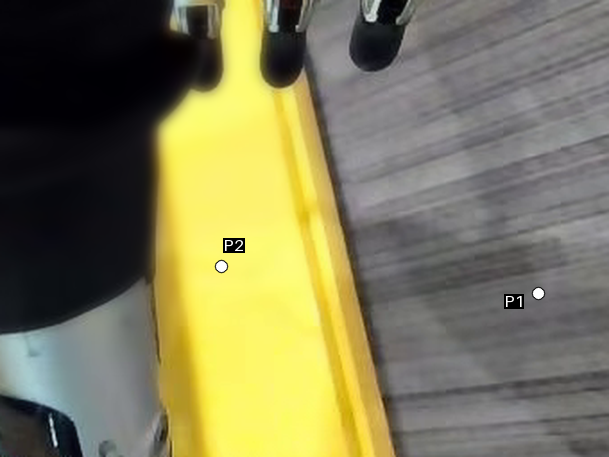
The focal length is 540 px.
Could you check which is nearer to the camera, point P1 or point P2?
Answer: point P2
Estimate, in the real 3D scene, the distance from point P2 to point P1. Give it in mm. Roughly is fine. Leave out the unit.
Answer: 327
